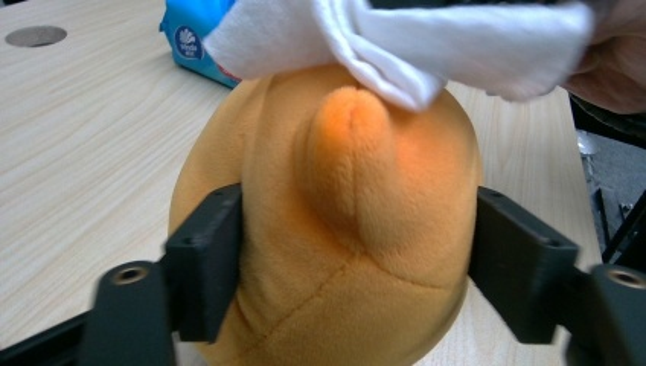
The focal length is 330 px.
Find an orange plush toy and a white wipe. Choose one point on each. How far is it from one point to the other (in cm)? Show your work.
Orange plush toy: at (358, 189), depth ≈ 6.9 cm
White wipe: at (457, 46), depth ≈ 8.5 cm
Difference in the image plane ≈ 4.6 cm
Depth difference = 8.5 − 6.9 = 1.6 cm
Distance = √(difference in the image plane² + depth difference²) = √(4.6² + 1.6²) = 4.9 cm
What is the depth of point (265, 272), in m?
0.079
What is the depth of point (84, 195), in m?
0.202
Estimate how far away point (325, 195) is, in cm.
7.1
